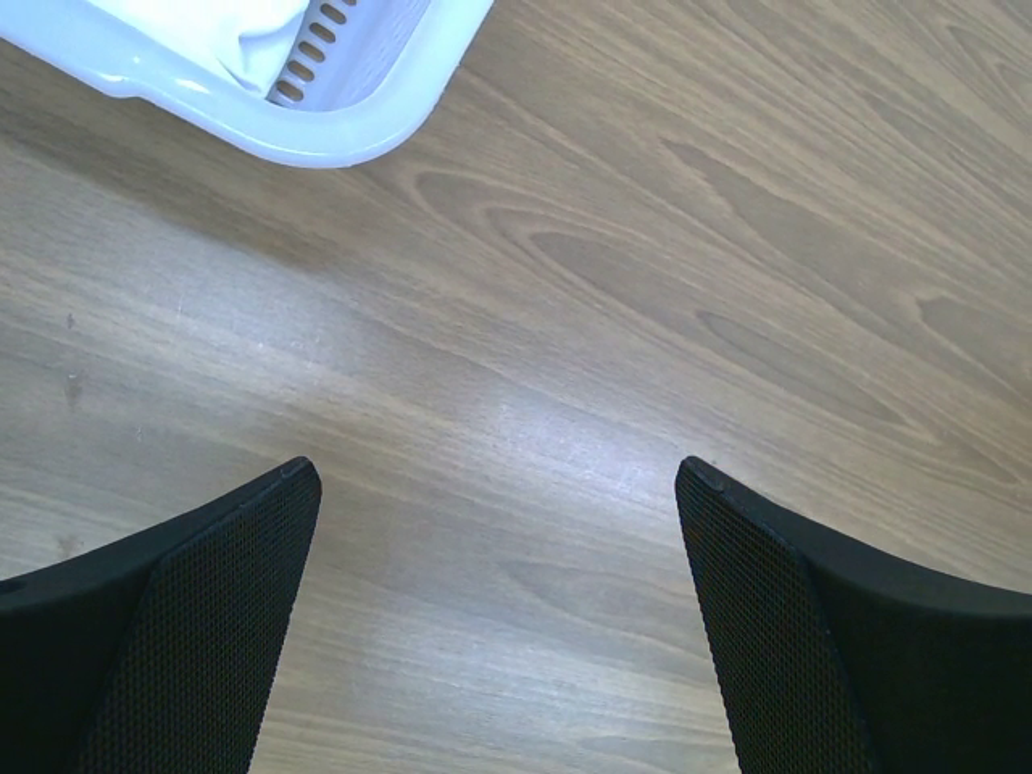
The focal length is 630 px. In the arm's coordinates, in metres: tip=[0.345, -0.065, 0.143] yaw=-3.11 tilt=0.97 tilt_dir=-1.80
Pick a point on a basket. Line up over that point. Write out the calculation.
Basket: pixel (316, 113)
Going straight down, the gripper lands at: (400, 451)
Error right in the picture ≈ -0.040 m
Error up in the picture ≈ 0.090 m
Picture right, in the arm's axes = (cos(yaw), sin(yaw)) = (cos(-3.11), sin(-3.11)) = (-1.000, -0.032)
Picture up, in the arm's axes = (-sin(yaw), cos(yaw)) = (0.032, -1.000)
Move = error right * picture right + error up * picture up = -0.040 * (-1.000, -0.032) + 0.090 * (0.032, -1.000) = (0.043, -0.089) m
New position = tip + move = (0.345, -0.065) + (0.043, -0.089) = (0.388, -0.154) m
Distance to move = sqrt(0.043^2 + (-0.089)^2) = 0.099 m
Lined up to begin with (within 0.02 m)? 0.099 >= 0.02, so no
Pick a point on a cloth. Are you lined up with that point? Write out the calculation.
Cloth: pixel (237, 39)
Going straight down, the gripper lands at: (400, 451)
Error right in the picture ≈ -0.065 m
Error up in the picture ≈ 0.148 m
Picture right, in the arm's axes = (cos(yaw), sin(yaw)) = (cos(-3.11), sin(-3.11)) = (-1.000, -0.032)
Picture up, in the arm's axes = (-sin(yaw), cos(yaw)) = (0.032, -1.000)
Move = error right * picture right + error up * picture up = -0.065 * (-1.000, -0.032) + 0.148 * (0.032, -1.000) = (0.070, -0.146) m
New position = tip + move = (0.345, -0.065) + (0.070, -0.146) = (0.415, -0.211) m
Distance to move = sqrt(0.070^2 + (-0.146)^2) = 0.162 m
Lined up (within 0.02 m)? 0.162 >= 0.02, so no
